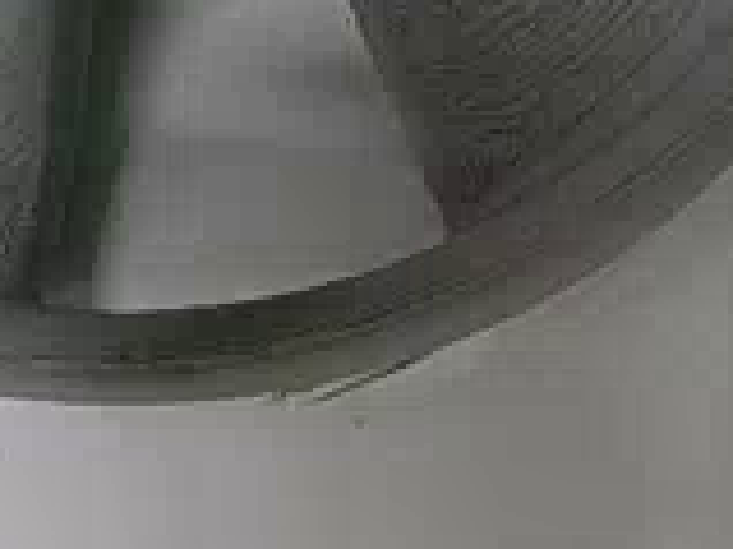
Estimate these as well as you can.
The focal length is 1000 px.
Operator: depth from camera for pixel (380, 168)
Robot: Seen from the camera, pixel (380, 168) lies at a depth of 8 in.
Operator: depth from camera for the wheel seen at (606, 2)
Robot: Seen from the camera, the wheel seen at (606, 2) lies at a depth of 7 in.
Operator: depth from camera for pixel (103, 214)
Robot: Seen from the camera, pixel (103, 214) lies at a depth of 8 in.
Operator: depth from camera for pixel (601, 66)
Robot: Seen from the camera, pixel (601, 66) lies at a depth of 7 in.
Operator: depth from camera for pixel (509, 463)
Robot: Seen from the camera, pixel (509, 463) lies at a depth of 8 in.
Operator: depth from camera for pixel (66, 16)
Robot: Seen from the camera, pixel (66, 16) lies at a depth of 8 in.
